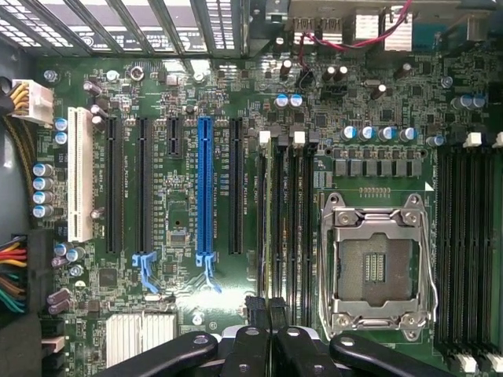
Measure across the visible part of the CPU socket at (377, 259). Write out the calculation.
Actual size ≈ 8.3 cm
Edges: (376, 329), (379, 208)
Size in the image = √((379 − 376)² + (329 − 208)²) = 121 px
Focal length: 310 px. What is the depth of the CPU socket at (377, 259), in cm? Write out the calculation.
Depth = focal length × actual size / size in the image = 310 × 8.3 / 121 = 21.3 cm
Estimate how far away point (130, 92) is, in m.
0.209
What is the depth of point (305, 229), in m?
0.211
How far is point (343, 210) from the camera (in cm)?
20.9
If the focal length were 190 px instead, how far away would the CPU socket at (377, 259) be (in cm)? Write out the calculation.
Depth = focal length × actual size / size in the image = 190 × 8.3 / 121 = 13.0 cm
